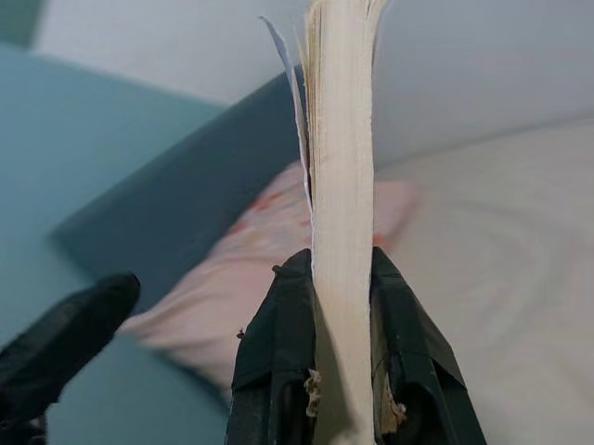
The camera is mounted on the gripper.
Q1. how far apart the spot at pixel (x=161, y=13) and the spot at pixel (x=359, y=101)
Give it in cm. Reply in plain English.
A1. The spot at pixel (x=359, y=101) lies at a distance from the spot at pixel (x=161, y=13) of about 103 cm.

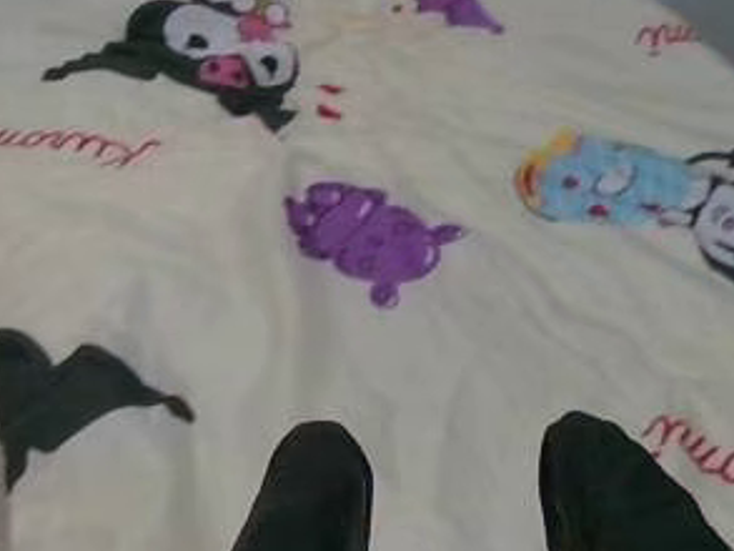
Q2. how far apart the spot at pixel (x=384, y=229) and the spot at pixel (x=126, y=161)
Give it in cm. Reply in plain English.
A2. The spot at pixel (x=126, y=161) lies at a distance from the spot at pixel (x=384, y=229) of about 19 cm.

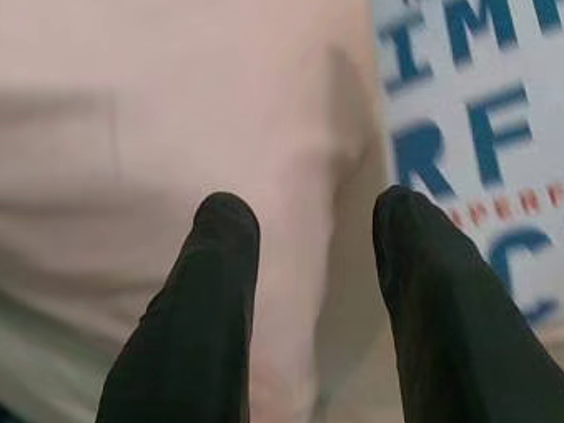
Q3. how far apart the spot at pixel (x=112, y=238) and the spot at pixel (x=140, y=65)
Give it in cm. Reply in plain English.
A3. The spot at pixel (x=140, y=65) lies at a distance from the spot at pixel (x=112, y=238) of about 8 cm.

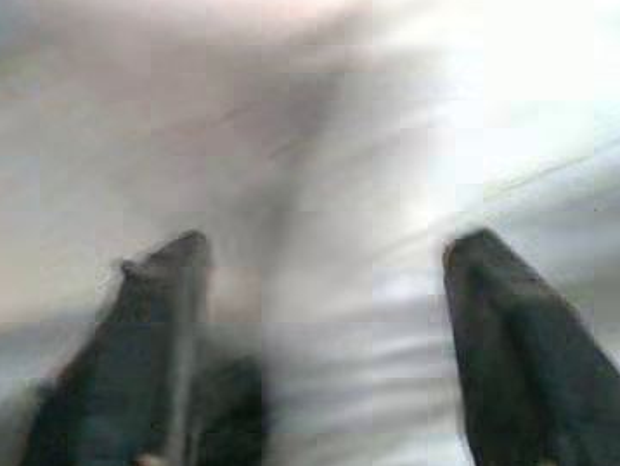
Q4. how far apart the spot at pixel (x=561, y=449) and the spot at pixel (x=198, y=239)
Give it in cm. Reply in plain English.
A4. The spot at pixel (x=198, y=239) lies at a distance from the spot at pixel (x=561, y=449) of about 5 cm.

